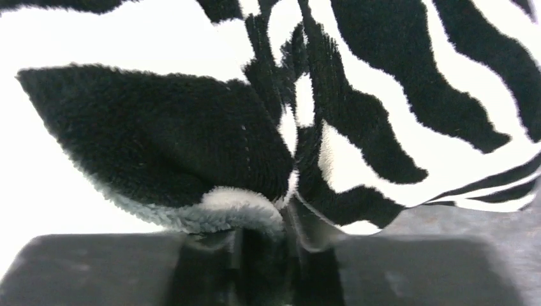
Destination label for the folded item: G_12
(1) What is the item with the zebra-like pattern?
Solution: It is a piece of soft cloth with irregular black and white stripes.
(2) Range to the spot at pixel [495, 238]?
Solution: 36.1 cm.
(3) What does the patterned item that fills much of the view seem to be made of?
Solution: It seems to be made of a soft, plush textile.
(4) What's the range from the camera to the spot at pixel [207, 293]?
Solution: 4.8 cm.
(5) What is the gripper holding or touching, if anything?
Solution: Black and white striped fabric
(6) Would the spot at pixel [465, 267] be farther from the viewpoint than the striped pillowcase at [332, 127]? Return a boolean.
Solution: False
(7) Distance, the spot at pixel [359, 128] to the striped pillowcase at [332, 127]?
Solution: 1.7 cm.
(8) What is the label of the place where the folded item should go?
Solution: G_12
